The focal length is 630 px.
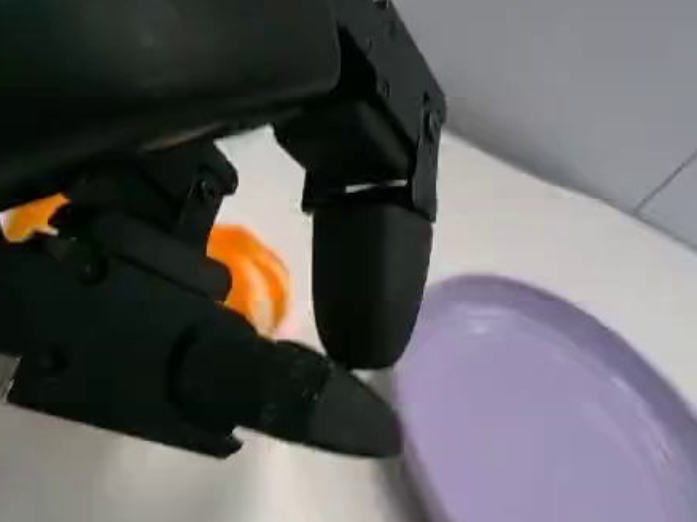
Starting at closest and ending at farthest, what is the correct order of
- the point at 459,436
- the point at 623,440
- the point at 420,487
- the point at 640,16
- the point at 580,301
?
the point at 420,487, the point at 459,436, the point at 623,440, the point at 580,301, the point at 640,16

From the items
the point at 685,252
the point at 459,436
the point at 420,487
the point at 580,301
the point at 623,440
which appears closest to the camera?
the point at 420,487

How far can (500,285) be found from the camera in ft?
1.097

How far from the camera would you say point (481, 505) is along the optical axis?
0.251m

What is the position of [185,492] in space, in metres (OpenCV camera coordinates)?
(-0.053, 0.076, 0.206)

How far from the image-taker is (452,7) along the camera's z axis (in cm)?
49.6

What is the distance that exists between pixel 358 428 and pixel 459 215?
1.059 feet

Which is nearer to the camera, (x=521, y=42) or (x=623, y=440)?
(x=623, y=440)

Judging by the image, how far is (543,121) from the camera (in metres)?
0.545

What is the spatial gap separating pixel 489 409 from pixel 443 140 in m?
0.271

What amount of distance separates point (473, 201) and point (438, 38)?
0.154 m

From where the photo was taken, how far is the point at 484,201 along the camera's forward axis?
0.462m

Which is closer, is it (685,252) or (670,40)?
(670,40)

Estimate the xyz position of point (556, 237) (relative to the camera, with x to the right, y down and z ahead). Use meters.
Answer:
(0.156, -0.018, 0.472)

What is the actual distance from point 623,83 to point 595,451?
33.6 cm

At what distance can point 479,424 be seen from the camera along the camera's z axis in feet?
0.932

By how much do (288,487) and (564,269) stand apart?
28.7 cm

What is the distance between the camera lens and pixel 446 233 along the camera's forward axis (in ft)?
1.321

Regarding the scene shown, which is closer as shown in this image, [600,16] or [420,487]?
[420,487]

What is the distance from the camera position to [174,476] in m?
0.209

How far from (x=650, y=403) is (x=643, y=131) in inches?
11.13

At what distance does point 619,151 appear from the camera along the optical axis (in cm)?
55.2

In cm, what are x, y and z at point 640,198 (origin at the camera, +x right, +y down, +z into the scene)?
(27.0, -5.8, 57.6)
